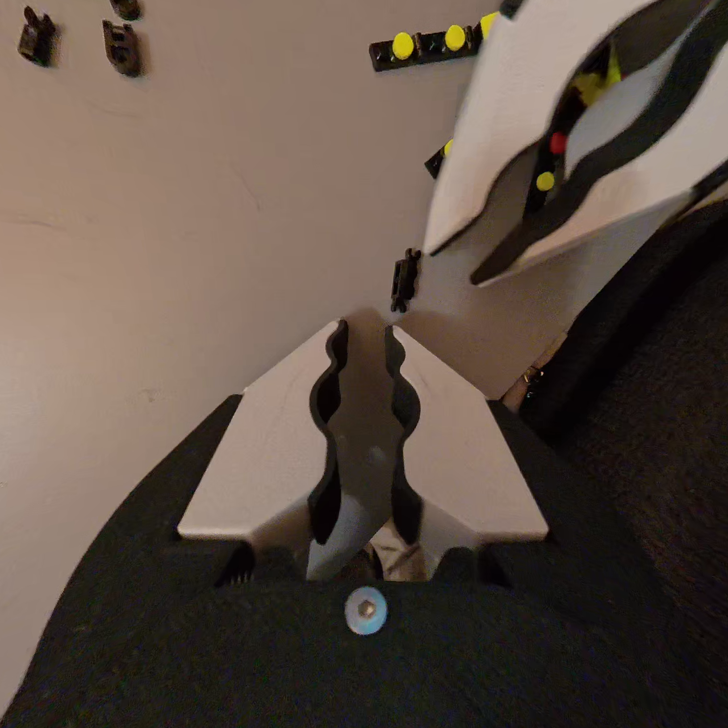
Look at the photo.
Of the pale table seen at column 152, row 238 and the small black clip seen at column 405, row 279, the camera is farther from the small black clip.
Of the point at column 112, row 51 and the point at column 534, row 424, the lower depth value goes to the point at column 112, row 51.
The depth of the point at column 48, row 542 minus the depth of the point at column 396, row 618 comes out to 83 mm.
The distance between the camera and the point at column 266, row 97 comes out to 136 mm.
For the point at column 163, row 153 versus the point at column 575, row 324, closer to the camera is the point at column 163, row 153.
